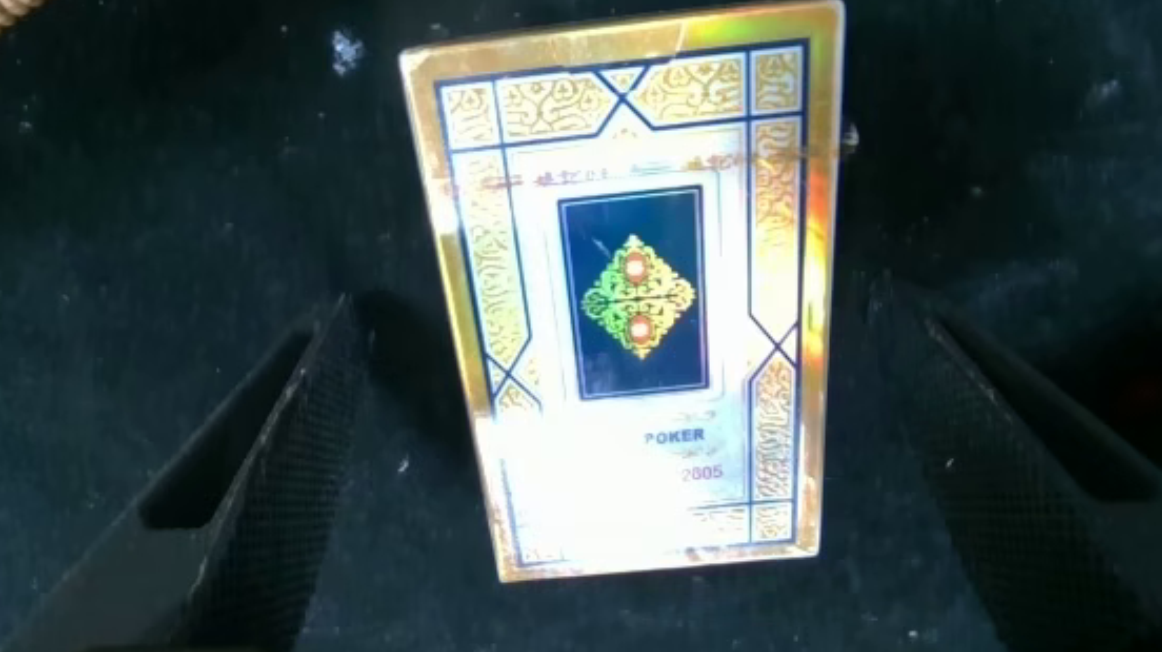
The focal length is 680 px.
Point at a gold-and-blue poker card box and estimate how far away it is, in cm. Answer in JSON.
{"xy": [628, 141], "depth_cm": 9.6}
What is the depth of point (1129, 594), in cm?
6.4
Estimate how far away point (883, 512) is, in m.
0.14
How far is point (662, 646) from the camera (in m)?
0.16
